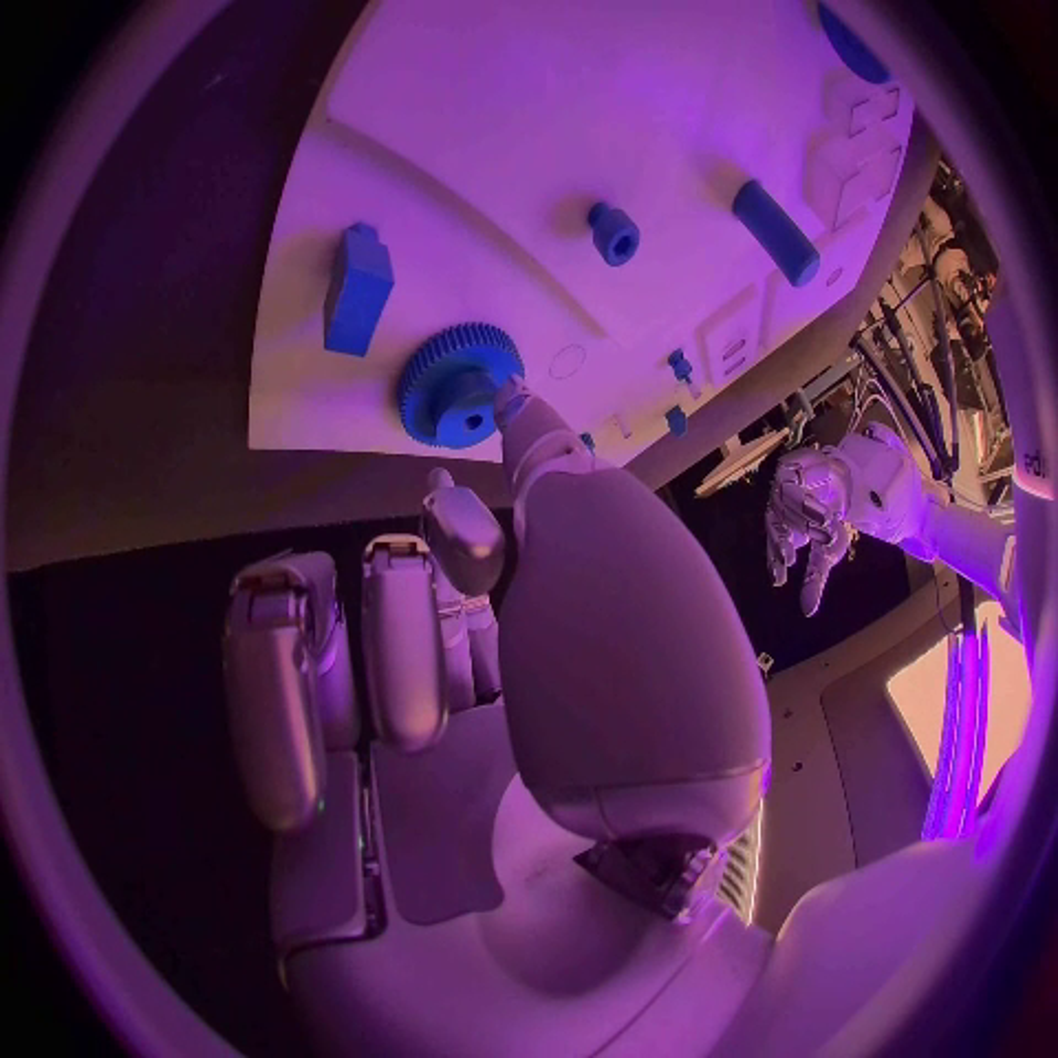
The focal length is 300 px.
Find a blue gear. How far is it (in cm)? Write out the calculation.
Location: (457, 378)
Opposite edges: (425, 445), (487, 325)
Span in pixels = sqrt((487 - 425)^2 + (445 - 325)^2) = 135 px
Real span: about 5.2 cm
Depth = focal length * real span / span in pixels = 300 * 5.2 / 135 = 11.6 cm
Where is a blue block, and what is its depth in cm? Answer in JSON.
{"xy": [358, 287], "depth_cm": 5.4}
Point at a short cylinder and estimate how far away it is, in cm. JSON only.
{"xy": [611, 232], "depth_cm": 6.5}
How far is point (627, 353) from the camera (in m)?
0.167
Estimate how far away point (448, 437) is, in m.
0.128
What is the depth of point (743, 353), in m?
0.207
